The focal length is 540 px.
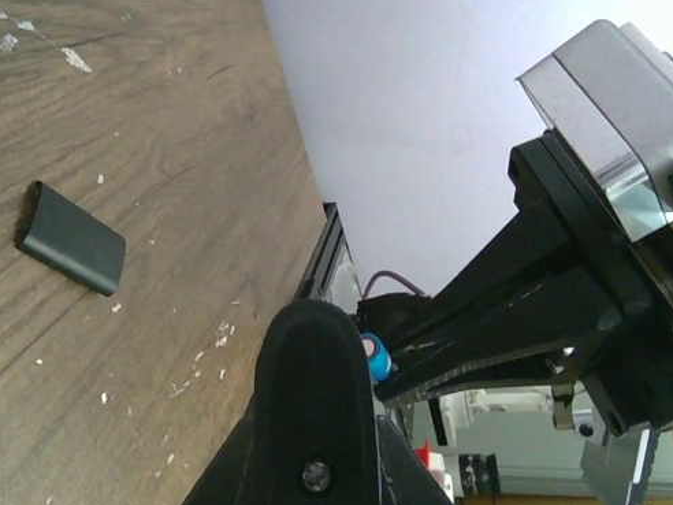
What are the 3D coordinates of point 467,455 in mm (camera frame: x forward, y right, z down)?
(923, 223, 346)

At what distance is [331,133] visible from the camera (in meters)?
0.78

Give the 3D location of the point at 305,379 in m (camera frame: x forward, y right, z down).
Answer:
(0.066, -0.004, 0.016)

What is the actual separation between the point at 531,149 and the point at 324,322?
0.15 meters

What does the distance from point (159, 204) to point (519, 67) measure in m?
0.54

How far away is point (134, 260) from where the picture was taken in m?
0.33

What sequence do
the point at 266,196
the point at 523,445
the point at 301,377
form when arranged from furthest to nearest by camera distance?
1. the point at 523,445
2. the point at 266,196
3. the point at 301,377

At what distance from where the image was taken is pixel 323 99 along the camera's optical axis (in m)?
0.76

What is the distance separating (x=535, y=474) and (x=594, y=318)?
3762 mm

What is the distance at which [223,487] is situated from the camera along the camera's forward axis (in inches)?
2.64

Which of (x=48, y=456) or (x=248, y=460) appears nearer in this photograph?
(x=248, y=460)

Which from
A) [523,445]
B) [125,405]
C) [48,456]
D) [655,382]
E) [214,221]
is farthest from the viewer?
[523,445]

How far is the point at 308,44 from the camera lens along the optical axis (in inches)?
28.61

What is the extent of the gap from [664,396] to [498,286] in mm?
60

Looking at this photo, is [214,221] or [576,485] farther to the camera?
[576,485]

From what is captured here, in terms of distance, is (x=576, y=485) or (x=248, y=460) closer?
(x=248, y=460)

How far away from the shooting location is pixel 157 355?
0.34 m

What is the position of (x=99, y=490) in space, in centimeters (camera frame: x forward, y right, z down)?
(27.1, -12.4, 12.4)

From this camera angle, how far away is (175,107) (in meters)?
0.41

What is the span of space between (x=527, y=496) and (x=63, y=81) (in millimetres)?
3985

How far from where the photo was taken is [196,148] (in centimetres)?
43.7

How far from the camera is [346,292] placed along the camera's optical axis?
0.81 meters

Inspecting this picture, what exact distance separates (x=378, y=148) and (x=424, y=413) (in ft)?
3.11
